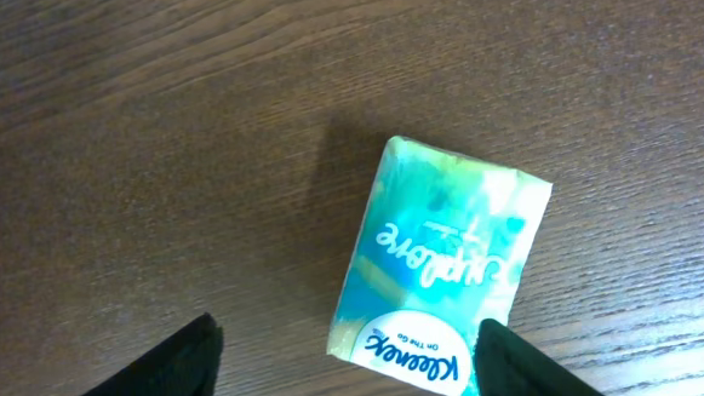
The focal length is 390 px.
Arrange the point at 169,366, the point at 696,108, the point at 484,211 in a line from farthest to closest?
1. the point at 696,108
2. the point at 484,211
3. the point at 169,366

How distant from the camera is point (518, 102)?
0.145 metres

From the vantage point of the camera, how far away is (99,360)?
159mm

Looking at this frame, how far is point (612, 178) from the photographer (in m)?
0.142

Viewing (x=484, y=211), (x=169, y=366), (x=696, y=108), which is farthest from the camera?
(x=696, y=108)

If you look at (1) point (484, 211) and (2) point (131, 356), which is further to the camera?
(2) point (131, 356)

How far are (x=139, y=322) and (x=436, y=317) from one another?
0.118 metres

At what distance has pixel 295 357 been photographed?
0.499 feet

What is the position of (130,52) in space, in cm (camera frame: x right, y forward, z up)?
(-9.0, 15.6, 5.9)

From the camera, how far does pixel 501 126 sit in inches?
5.72

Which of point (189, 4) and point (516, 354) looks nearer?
point (516, 354)

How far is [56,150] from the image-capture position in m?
0.159

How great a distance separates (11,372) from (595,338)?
9.16 inches

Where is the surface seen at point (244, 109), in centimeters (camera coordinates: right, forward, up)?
(-4.2, 15.3, 3.5)

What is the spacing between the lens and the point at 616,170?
14.2cm

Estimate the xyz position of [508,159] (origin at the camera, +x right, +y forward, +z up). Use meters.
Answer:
(0.057, 0.145, 0.014)

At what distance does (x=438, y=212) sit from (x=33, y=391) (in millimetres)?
181

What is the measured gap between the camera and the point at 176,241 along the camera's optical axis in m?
0.156

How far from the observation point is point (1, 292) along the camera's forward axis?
162 millimetres

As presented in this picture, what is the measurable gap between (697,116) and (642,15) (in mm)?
41

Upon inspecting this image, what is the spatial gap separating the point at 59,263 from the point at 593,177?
0.212 metres

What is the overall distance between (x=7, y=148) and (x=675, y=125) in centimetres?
26.1

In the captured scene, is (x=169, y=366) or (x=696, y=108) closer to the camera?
(x=169, y=366)
